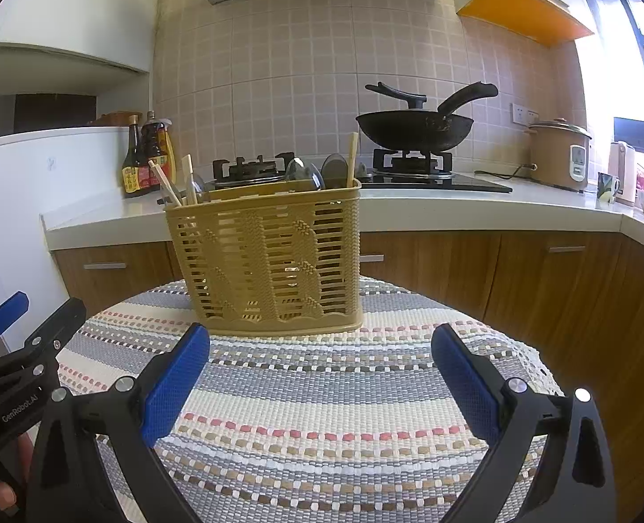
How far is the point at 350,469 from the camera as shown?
140 mm

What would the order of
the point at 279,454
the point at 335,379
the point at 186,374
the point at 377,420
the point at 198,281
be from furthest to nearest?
the point at 198,281 > the point at 335,379 > the point at 377,420 > the point at 279,454 > the point at 186,374

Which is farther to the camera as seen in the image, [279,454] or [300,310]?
[300,310]

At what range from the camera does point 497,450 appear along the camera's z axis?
0.04 m

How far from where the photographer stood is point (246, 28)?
701 millimetres

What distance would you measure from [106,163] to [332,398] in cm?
90.5

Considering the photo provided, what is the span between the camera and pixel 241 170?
619mm

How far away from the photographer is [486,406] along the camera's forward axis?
0.06m

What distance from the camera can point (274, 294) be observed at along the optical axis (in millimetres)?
255

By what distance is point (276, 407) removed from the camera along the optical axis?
19.3 cm

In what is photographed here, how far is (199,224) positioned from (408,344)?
0.22 metres

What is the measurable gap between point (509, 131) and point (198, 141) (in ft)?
4.04

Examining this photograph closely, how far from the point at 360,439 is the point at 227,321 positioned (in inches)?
7.08

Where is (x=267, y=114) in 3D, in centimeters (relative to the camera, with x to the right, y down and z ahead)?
(-19.2, -51.4, 84.3)

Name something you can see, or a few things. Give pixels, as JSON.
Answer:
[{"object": "rice cooker", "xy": [558, 153]}]

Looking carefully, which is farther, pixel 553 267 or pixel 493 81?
pixel 493 81

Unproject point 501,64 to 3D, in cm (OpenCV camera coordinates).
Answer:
(73.4, -79.7, 70.5)

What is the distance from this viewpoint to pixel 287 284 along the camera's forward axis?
0.25 m
